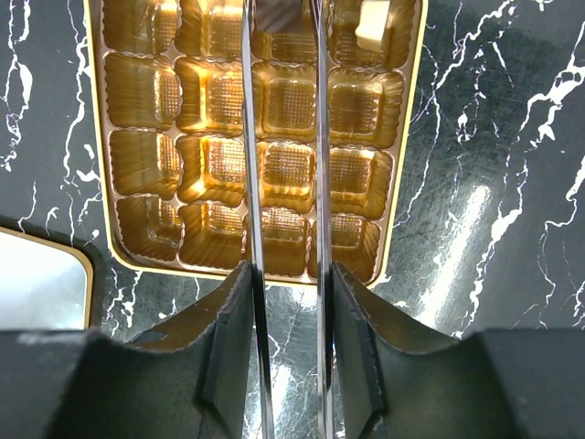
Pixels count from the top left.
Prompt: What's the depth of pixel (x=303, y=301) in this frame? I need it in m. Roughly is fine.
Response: 0.30

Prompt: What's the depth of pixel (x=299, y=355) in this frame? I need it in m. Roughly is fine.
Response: 0.32

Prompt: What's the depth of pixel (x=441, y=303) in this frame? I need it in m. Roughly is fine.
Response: 0.29

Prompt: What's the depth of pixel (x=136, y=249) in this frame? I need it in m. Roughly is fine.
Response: 0.24

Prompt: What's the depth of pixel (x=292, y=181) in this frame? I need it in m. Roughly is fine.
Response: 0.26

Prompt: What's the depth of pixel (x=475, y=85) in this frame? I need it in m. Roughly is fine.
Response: 0.24

